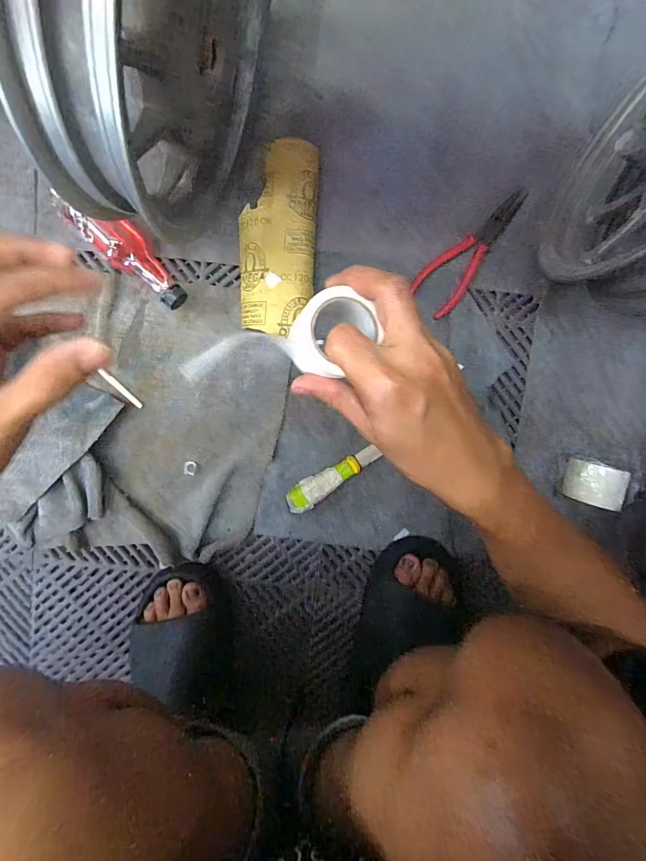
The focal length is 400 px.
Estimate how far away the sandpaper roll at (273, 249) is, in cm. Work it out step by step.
Edge pixels: (282, 138), (272, 335)
Actual size across the view ≈ 24.8 cm
Size in the image = √((282 − 272)² + (335 − 138)²) = 197 px
Distance = focal length × actual size ÷ size in the image = 400 × 24.8 ÷ 197 = 50.4 cm
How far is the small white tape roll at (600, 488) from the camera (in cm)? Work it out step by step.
Edge pixels: (562, 474), (628, 495)
Actual size across the view ≈ 8.8 cm
Size in the image = √((628 − 562)² + (495 − 474)²) = 69 px
Distance = focal length × actual size ÷ size in the image = 400 × 8.8 ÷ 69 = 51.0 cm
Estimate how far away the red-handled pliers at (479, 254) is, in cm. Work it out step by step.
Edge pixels: (414, 294), (518, 191)
Actual size across the view ≈ 19.0 cm
Size in the image = √((518 − 414)² + (294 − 191)²) = 146 px
Distance = focal length × actual size ÷ size in the image = 400 × 19.0 ÷ 146 = 52.1 cm
